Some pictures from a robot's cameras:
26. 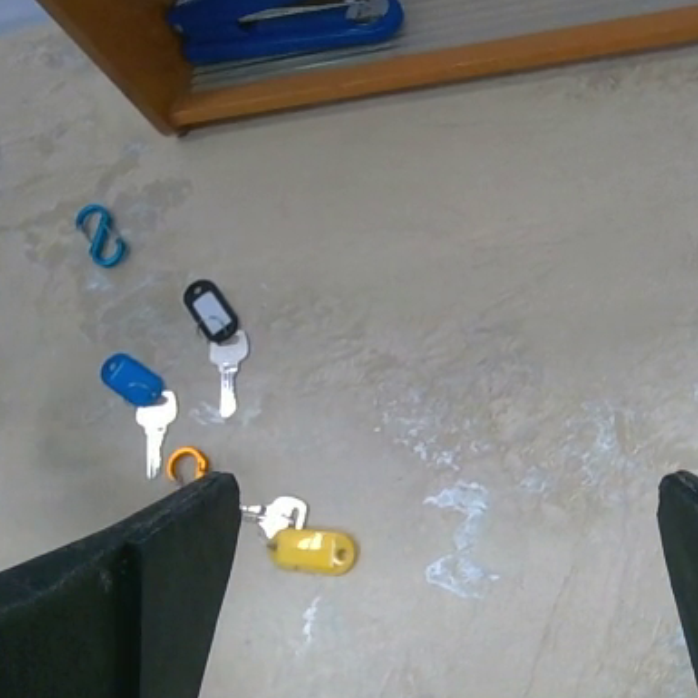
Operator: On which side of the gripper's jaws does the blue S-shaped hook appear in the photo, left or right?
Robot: left
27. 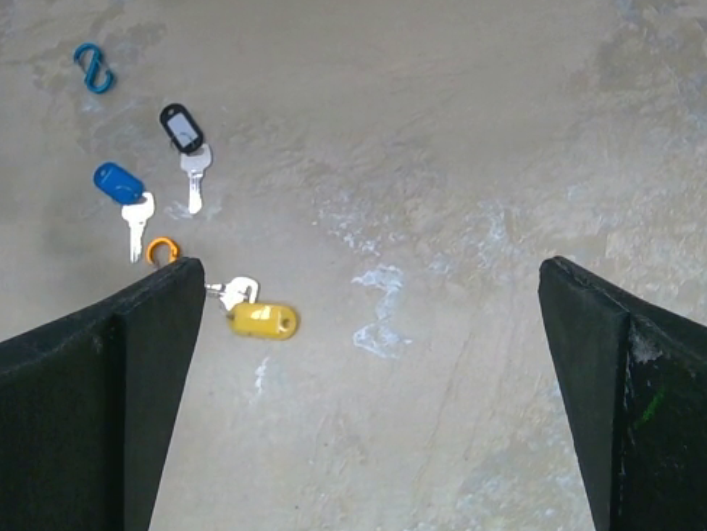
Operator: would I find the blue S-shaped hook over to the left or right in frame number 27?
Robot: left
